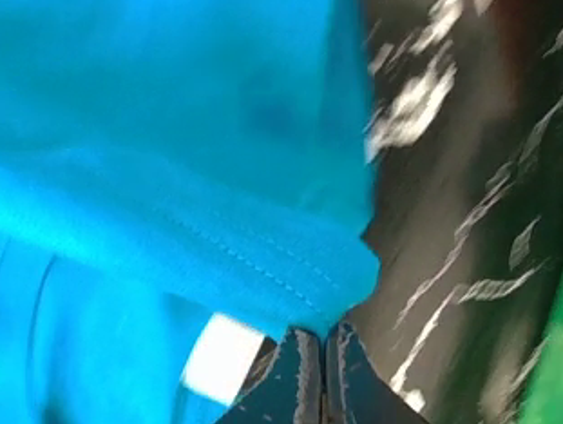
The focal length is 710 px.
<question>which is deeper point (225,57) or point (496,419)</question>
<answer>point (496,419)</answer>
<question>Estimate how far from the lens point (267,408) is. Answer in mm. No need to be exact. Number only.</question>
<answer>95</answer>
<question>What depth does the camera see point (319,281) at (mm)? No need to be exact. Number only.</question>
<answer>163</answer>
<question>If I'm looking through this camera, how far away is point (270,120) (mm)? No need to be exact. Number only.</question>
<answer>256</answer>
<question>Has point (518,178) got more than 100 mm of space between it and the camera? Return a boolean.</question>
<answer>true</answer>
